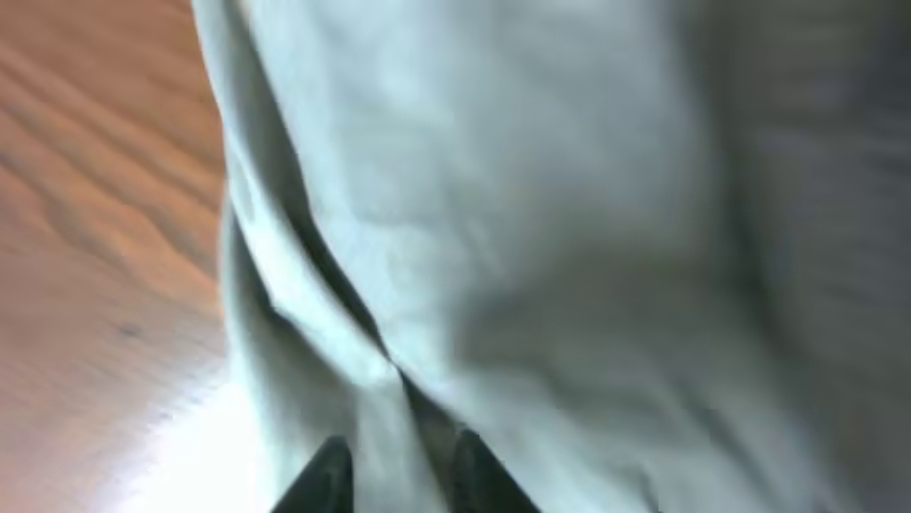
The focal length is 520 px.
how far do the fingers have to go forward to get to the shorts at (531,210)
Answer in millimeters. A rough figure will do. Digits only.
86
To point the jaws dead-on at the shorts at (531,210), how much should they move horizontally and vertically in the end effector's frame, in millimeters? A rough figure will do.
right: 41 / up: 25
